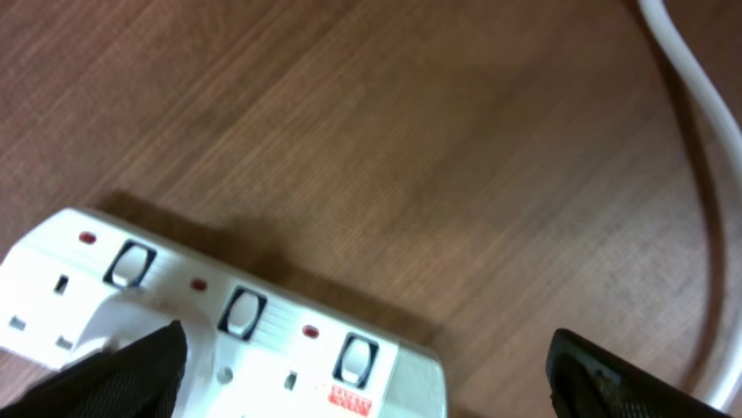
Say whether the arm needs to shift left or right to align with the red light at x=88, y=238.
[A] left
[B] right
A
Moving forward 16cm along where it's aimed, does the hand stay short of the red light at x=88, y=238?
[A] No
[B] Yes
A
